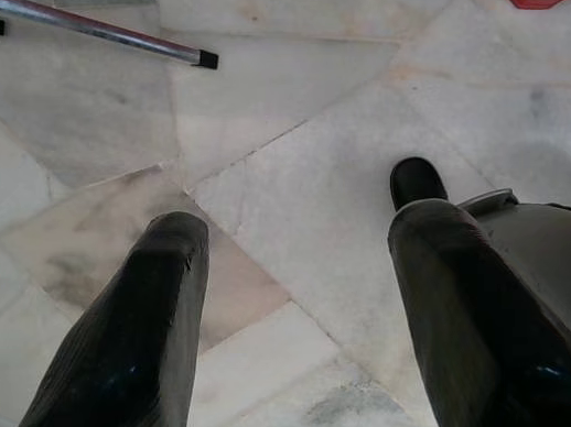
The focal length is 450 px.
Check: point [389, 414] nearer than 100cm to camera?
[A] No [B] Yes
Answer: B
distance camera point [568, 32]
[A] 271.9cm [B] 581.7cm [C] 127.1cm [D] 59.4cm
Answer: D
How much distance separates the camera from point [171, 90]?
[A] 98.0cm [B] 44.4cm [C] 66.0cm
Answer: C
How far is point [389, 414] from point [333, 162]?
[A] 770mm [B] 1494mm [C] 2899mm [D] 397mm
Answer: D
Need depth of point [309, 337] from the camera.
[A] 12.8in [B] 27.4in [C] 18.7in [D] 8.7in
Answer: B
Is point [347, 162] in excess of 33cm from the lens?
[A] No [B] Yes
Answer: B
